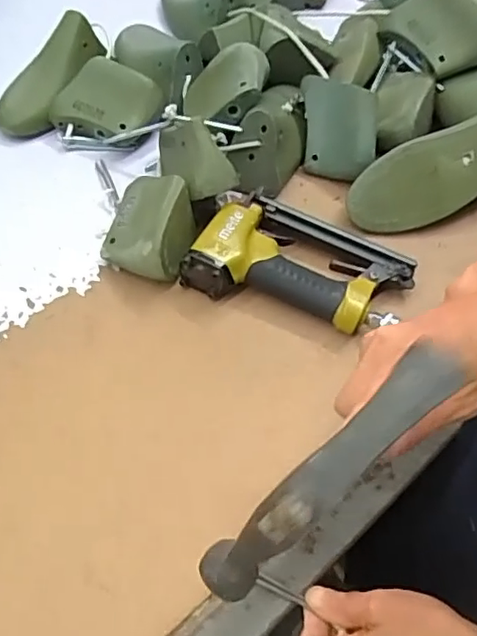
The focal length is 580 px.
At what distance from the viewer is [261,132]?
1.989ft

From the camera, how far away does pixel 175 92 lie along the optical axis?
0.689 meters

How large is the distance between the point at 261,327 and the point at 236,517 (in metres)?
0.178

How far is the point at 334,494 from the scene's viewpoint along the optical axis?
0.230 m

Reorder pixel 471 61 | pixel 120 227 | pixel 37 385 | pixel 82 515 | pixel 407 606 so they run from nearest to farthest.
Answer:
pixel 407 606 → pixel 82 515 → pixel 37 385 → pixel 120 227 → pixel 471 61

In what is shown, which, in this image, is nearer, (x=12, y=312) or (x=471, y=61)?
(x=12, y=312)

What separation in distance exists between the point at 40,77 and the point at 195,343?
387 millimetres

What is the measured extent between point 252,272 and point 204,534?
0.790ft

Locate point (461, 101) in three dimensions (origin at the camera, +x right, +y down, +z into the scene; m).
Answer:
(0.245, -0.242, 0.691)

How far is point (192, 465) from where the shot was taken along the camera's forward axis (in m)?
0.459

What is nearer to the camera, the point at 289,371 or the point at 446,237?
the point at 289,371

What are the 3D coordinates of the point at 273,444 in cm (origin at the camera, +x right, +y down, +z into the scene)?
(2.7, 10.3, 46.9)

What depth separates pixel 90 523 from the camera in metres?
0.428

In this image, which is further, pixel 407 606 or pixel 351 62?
pixel 351 62

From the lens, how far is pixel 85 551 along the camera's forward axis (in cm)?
41.7

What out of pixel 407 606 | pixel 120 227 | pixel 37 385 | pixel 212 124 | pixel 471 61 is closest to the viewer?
pixel 407 606

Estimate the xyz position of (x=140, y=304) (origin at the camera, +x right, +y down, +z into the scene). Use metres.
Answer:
(-0.097, -0.013, 0.550)

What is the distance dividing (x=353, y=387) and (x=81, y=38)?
0.560m

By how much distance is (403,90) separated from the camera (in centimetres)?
69.8

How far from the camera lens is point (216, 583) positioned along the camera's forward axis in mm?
283

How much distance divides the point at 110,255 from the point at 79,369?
120 millimetres

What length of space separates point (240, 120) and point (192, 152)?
11.3 cm

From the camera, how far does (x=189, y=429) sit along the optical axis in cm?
48.0
